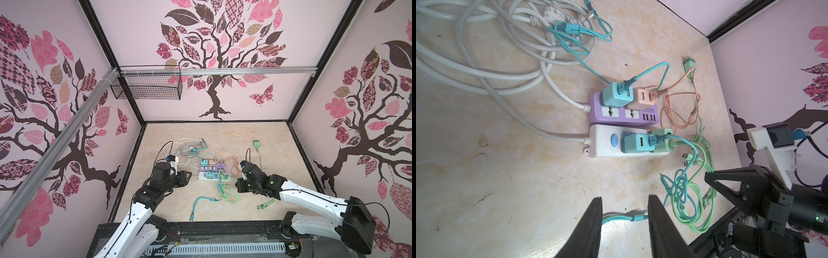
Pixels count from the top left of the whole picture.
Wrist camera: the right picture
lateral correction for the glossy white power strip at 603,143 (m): 0.032 to the left
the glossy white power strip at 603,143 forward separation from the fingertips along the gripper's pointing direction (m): 0.139
